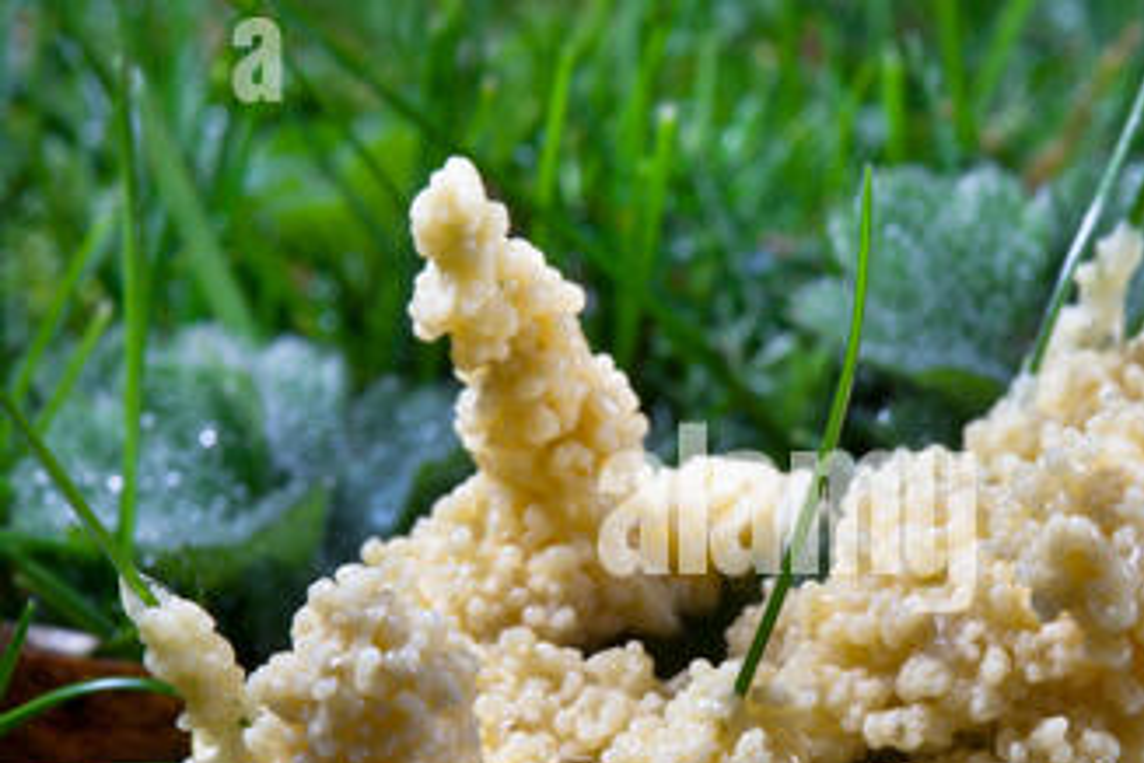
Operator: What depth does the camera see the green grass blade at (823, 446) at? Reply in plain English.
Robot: The distance between the lens and the green grass blade at (823, 446) is 0.130 m.
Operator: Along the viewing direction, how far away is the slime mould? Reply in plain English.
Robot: Measured from the camera, the slime mould is 0.135 m away.
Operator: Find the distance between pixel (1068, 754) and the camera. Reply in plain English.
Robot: Measured from the camera, pixel (1068, 754) is 0.130 m away.
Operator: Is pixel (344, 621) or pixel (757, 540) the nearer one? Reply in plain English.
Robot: Depth-wise, of pixel (344, 621) and pixel (757, 540), the nearer is pixel (344, 621).
